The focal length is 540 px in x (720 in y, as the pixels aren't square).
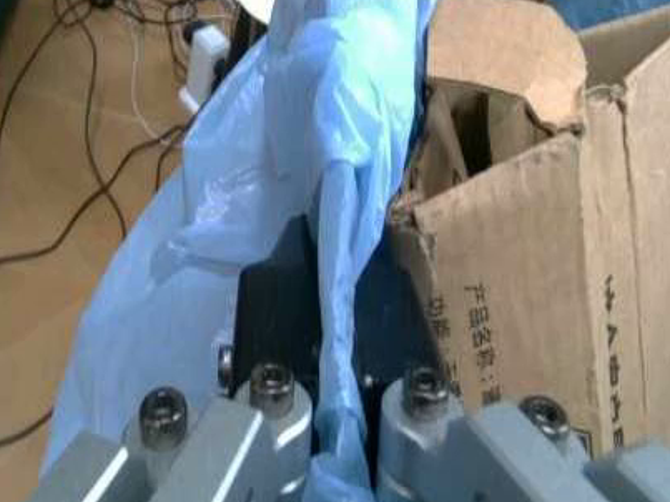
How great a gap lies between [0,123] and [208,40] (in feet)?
1.625

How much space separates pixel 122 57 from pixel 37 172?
15.10 inches

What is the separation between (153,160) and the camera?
48.65 inches

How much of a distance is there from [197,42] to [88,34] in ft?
1.103

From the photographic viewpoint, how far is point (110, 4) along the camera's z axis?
1451mm

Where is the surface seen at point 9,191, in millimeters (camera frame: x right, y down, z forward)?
(-678, -92, 1050)

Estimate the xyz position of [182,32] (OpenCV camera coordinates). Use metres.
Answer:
(-0.440, -0.472, 1.509)

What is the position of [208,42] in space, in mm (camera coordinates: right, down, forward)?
(-305, -378, 1273)

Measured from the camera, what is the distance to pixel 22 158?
3.615 feet

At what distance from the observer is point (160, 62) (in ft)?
4.651

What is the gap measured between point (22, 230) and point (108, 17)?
2.005 feet

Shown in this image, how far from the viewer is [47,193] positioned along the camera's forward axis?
42.65 inches

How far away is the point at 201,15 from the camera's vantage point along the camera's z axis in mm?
1583

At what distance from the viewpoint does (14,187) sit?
1061 mm

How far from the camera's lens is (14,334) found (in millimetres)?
914

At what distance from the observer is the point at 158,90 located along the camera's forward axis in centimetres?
135.7

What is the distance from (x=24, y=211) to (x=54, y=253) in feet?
0.331
